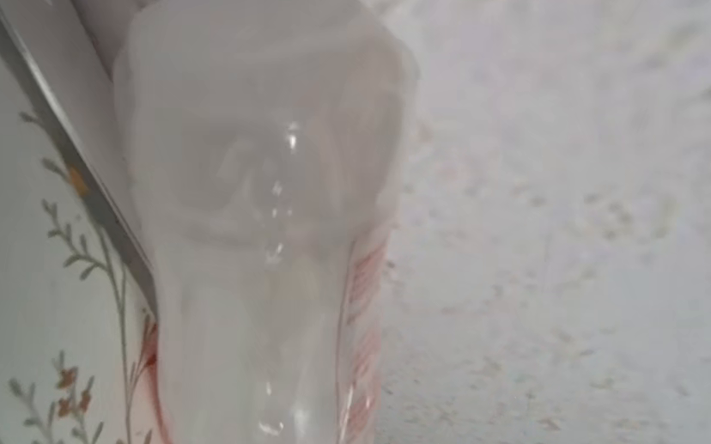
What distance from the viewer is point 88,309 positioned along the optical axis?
123 millimetres

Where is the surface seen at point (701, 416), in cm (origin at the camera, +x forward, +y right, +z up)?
(22.9, 11.4, -6.1)

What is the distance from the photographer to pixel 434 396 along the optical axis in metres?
0.270

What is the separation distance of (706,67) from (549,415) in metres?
0.161

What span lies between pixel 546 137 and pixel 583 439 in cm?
15.8

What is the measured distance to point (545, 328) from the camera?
0.212 m

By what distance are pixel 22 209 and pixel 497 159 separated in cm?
11.6

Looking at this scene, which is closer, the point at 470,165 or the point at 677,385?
the point at 470,165

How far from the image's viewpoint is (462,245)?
18.9 centimetres

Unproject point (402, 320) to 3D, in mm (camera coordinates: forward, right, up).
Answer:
(230, 15, -35)

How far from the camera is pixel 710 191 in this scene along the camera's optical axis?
155mm

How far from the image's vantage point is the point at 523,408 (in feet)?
0.841

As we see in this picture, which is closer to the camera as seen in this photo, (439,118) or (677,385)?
(439,118)

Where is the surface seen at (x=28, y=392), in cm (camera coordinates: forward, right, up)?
(10.8, -6.6, -3.2)

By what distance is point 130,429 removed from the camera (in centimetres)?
14.2

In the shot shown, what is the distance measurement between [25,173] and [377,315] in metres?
0.151

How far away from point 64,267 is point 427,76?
0.307 feet

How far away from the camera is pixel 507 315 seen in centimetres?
21.2

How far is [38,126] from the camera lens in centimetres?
10.4

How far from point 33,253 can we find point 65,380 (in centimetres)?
2.9
